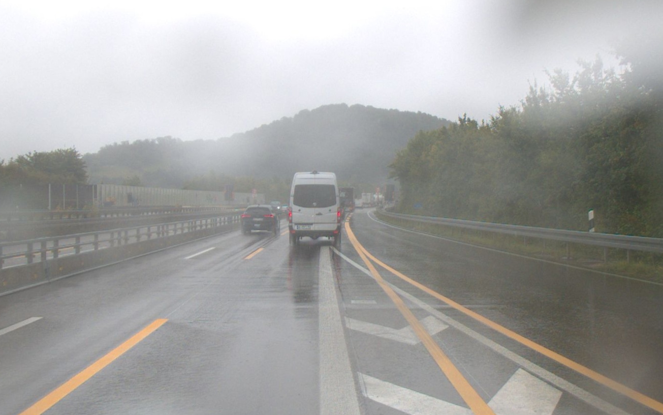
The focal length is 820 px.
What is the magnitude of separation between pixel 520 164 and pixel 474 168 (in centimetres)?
1113

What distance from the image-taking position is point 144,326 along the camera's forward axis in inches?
398

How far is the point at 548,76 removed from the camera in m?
36.0

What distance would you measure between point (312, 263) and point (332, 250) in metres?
2.99

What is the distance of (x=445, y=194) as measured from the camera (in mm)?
60595

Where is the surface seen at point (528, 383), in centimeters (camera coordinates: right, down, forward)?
(170, 144, 705)

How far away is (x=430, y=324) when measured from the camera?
10.7m

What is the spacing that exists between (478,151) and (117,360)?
45395mm

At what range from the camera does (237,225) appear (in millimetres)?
47887

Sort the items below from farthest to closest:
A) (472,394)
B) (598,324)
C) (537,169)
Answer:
(537,169) → (598,324) → (472,394)

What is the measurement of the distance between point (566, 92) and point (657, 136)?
11006 mm

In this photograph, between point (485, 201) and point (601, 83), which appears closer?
point (601, 83)

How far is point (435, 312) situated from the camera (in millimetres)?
11603

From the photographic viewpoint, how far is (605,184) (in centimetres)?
2950

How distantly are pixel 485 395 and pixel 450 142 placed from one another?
53.8m

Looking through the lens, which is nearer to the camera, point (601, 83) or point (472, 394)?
point (472, 394)

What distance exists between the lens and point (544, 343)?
9168 mm

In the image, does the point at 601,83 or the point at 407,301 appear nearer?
the point at 407,301

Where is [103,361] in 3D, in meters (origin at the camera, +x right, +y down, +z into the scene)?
(-2.23, 1.44, 8.07)

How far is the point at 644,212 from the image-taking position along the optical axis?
26018 millimetres

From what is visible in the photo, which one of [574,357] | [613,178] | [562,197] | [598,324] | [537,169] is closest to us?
[574,357]

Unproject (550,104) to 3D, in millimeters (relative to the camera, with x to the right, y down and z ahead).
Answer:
(9305, -4172, 34725)

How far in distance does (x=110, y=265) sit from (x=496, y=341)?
12.8 metres
